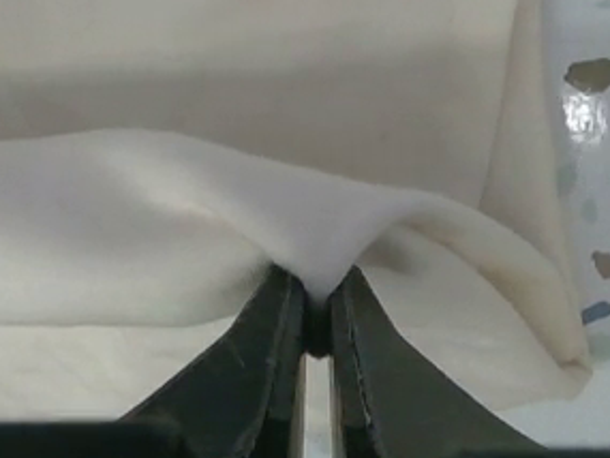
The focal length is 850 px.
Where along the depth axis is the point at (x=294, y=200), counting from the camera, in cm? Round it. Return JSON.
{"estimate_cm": 14}

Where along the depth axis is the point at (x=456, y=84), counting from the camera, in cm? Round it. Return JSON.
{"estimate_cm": 25}

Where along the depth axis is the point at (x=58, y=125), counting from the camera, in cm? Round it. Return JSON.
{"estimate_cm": 30}

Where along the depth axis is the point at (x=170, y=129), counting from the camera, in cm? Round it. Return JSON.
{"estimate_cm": 29}

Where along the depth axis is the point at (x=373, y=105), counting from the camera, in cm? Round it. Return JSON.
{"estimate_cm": 26}

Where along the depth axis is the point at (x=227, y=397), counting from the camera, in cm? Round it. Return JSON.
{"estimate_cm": 9}

